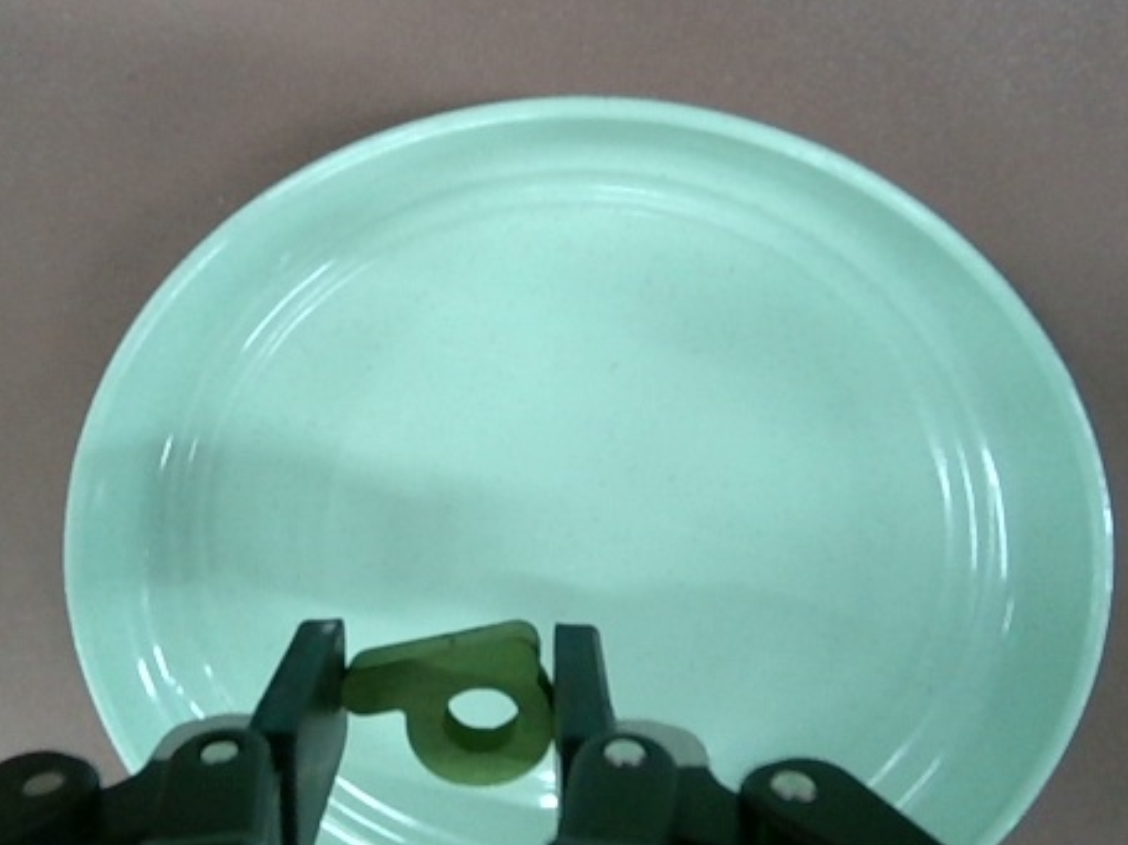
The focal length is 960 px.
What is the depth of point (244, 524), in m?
0.204
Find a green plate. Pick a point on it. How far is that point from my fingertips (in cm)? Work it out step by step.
Where the fingertips would meet: at (445, 713), depth: about 16.4 cm
Green plate: at (638, 370), depth: about 19.0 cm
Ahead = object depth - fingertip depth = 19.0 - 16.4 = 2.6 cm
Right of the fingertips: about 3.6 cm
Down from the fingertips: about -5.8 cm
Total distance = sqrt(ahead^2 + right^2 + down^2) = sqrt(2.6^2 + 3.6^2 + (-5.8)^2) = 7.3 cm
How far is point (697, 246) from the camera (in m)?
0.180
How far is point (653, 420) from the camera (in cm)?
19.3
